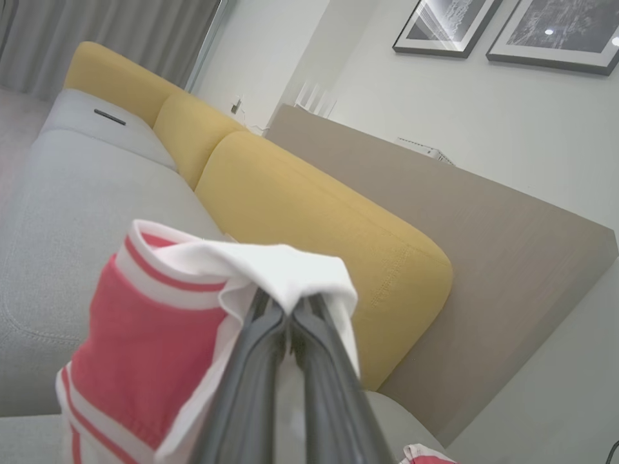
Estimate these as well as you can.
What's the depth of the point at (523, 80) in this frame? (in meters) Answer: 1.162 meters.
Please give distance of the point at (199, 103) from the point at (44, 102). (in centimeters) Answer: 189.7 centimeters.
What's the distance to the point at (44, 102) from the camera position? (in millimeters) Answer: 2668 millimeters.
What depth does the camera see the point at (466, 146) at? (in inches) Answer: 49.1 inches.
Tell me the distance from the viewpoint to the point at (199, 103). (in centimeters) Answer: 196.8 centimeters.
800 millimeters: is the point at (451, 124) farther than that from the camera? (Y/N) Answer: Y.
